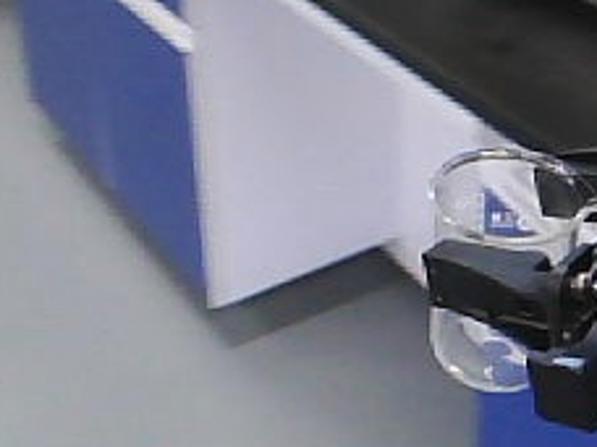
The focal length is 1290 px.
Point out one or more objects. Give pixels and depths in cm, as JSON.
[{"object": "clear glass beaker", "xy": [556, 197], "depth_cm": 48.3}, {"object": "blue white lab bench", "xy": [263, 19], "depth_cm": 181.8}]
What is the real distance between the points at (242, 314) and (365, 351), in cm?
21.4
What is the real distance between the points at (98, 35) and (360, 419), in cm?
70.6
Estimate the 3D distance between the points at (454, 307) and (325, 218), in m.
1.60
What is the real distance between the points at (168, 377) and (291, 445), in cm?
24.2
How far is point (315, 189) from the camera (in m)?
1.99
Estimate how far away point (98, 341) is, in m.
2.04
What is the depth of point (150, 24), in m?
1.82
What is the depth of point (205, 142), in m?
1.84
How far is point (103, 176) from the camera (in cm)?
211.0
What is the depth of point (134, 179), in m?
2.03
